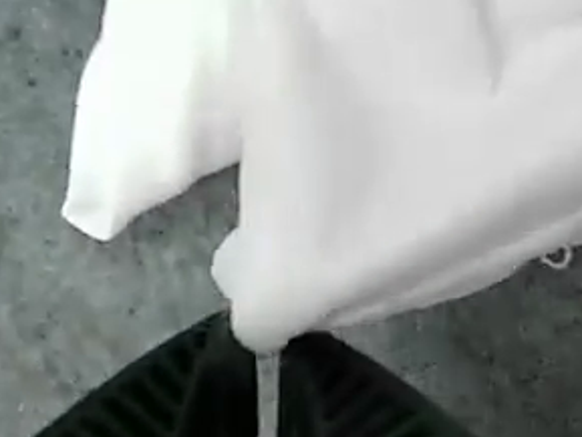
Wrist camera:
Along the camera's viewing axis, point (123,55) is 0.156 metres out.
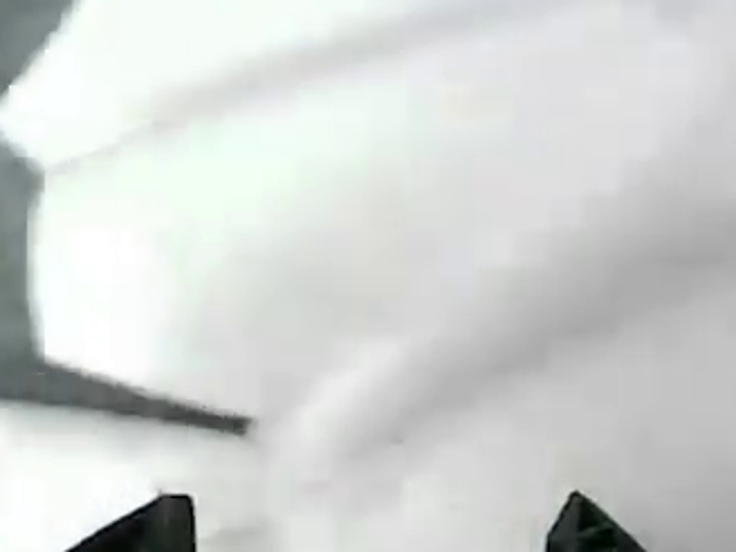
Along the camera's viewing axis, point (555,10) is 0.168 metres out.
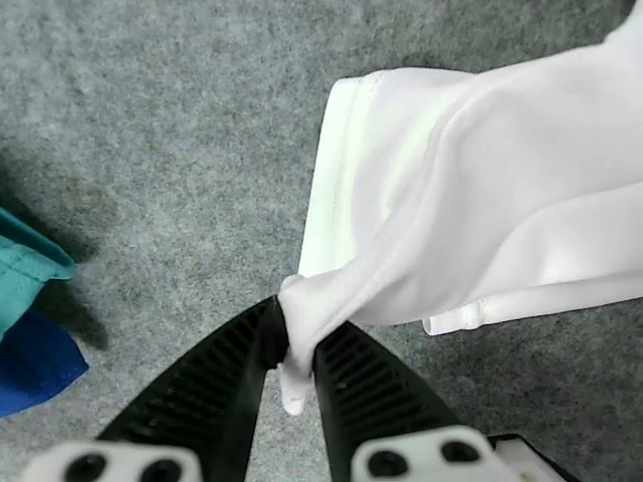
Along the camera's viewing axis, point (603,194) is 0.142 metres out.
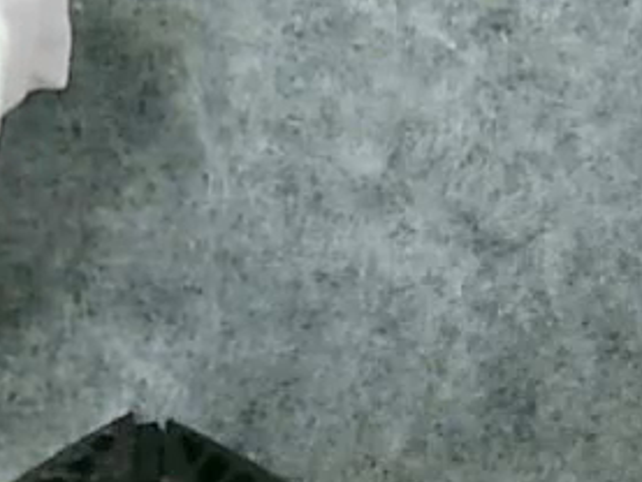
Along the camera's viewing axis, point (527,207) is 0.141 metres out.
